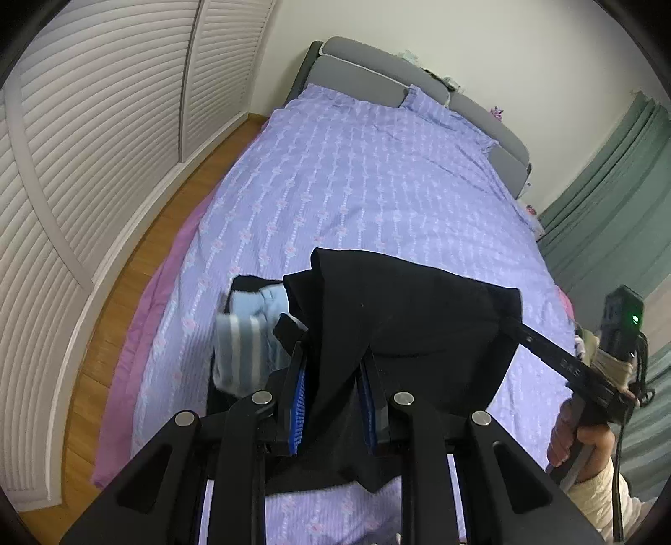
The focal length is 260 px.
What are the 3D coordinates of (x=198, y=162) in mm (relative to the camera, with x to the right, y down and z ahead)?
(-796, -742, 1271)

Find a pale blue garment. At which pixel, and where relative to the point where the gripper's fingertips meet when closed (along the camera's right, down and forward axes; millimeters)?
(251, 330), offset (-58, -2, 49)

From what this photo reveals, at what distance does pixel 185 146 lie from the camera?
1102 mm

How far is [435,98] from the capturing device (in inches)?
49.27

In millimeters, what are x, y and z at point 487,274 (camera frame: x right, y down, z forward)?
(510, -38, 736)

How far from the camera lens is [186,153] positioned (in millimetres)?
1135

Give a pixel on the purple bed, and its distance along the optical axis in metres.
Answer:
[357, 176], 0.746 metres

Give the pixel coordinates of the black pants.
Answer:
(402, 318)

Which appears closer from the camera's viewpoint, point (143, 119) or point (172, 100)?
point (143, 119)

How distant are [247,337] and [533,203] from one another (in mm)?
2878

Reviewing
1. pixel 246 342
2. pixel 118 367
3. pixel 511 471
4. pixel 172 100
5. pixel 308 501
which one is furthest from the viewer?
pixel 172 100

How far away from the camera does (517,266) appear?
0.863 meters

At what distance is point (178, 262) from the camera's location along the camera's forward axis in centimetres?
47.5

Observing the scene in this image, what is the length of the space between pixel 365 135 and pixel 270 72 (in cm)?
121.5

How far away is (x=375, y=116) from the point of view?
110.5cm

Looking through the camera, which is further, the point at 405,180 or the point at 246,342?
the point at 405,180

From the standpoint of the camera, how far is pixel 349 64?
44.76 inches

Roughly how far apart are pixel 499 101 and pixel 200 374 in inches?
93.22

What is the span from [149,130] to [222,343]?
111.6 cm

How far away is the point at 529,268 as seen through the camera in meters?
0.950
